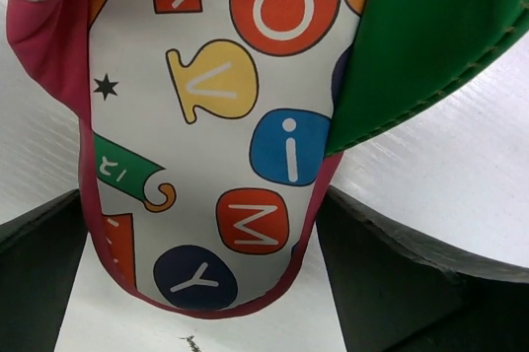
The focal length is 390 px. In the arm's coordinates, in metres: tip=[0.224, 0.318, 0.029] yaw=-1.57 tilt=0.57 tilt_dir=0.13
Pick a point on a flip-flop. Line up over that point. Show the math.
Flip-flop: pixel (200, 85)
Spot straight below the gripper: (201, 195)
Gap right in the picture ~ 0.003 m
Gap up in the picture ~ 0.045 m
Picture right, in the arm's axes = (cos(yaw), sin(yaw)) = (cos(-1.57), sin(-1.57)) = (0.001, -1.000)
Picture up, in the arm's axes = (-sin(yaw), cos(yaw)) = (1.000, 0.001)
Move = gap right * picture right + gap up * picture up = 0.003 * (0.001, -1.000) + 0.045 * (1.000, 0.001) = (0.045, -0.003) m
Goal = tip + move = (0.224, 0.318) + (0.045, -0.003) = (0.269, 0.315) m
Length of the move = sqrt(0.045**2 + (-0.003)**2) = 0.045 m
Lined up before the move (within 0.02 m)? 0.045 >= 0.02, so no
